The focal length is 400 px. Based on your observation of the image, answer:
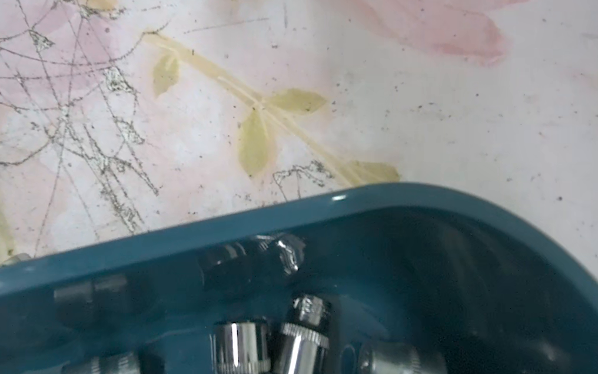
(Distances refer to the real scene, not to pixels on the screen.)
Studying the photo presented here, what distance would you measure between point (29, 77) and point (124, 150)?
0.05 m

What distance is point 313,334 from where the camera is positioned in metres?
0.13

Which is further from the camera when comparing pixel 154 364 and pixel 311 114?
pixel 311 114

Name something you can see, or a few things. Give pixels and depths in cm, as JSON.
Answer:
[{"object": "upright chrome socket", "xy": [238, 349], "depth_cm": 12.1}]

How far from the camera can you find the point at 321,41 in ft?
0.63

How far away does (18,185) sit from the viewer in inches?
5.34

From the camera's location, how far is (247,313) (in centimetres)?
13.5

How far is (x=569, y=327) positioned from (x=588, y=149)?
13.1 cm

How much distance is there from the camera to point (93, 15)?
0.17 metres

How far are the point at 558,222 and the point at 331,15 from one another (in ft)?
0.43

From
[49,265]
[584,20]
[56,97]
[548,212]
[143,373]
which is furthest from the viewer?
[584,20]

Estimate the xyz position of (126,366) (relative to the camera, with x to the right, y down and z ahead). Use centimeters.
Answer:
(-5.4, 5.2, 11.4)

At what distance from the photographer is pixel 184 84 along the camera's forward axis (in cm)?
16.8

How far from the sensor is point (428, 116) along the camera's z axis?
0.631ft

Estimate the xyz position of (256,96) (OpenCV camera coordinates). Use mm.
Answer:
(-20, -37, 175)

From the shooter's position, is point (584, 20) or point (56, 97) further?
point (584, 20)

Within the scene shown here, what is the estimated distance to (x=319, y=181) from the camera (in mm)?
168
